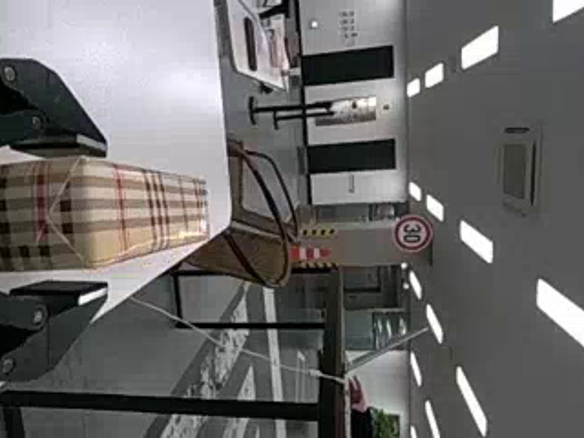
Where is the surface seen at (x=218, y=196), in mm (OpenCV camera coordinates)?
(-110, -34, 583)

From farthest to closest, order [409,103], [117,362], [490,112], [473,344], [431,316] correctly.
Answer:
1. [409,103]
2. [431,316]
3. [473,344]
4. [490,112]
5. [117,362]

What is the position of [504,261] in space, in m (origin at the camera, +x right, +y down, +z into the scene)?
(2.326, 0.471, 4.464)

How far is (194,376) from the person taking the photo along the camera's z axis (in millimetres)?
2607

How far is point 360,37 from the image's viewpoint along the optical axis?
31.802ft

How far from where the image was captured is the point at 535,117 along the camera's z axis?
3642 millimetres

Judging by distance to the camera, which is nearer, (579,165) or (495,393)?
(579,165)

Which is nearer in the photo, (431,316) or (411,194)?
(431,316)

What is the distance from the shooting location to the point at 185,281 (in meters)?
2.512

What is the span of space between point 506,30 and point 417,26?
15.414 feet

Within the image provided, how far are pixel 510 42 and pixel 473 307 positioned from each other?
3.413 metres

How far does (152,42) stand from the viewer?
0.412m

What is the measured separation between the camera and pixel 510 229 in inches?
169.60

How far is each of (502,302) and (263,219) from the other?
12.350 feet

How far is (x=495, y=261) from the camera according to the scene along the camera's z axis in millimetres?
4739

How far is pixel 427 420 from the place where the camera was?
28.565 ft

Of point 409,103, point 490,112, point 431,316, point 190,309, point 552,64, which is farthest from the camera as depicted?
point 409,103

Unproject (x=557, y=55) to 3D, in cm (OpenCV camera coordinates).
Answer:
(211.2, -130.6, 324.8)

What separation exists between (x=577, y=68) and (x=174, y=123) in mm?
3527

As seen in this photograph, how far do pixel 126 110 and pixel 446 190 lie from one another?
22.748ft

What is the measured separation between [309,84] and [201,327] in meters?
8.936

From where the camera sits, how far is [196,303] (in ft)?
8.725

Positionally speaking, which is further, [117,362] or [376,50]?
[376,50]
